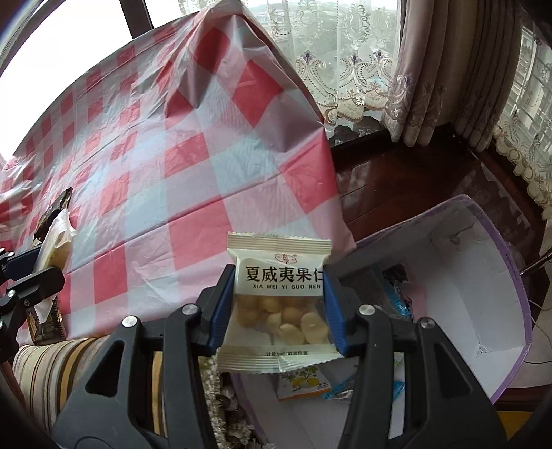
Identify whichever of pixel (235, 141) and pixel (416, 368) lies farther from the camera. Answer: pixel (235, 141)
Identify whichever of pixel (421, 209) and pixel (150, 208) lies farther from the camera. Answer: pixel (421, 209)
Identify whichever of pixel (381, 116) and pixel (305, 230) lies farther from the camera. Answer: pixel (381, 116)
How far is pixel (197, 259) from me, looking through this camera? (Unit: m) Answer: 0.153
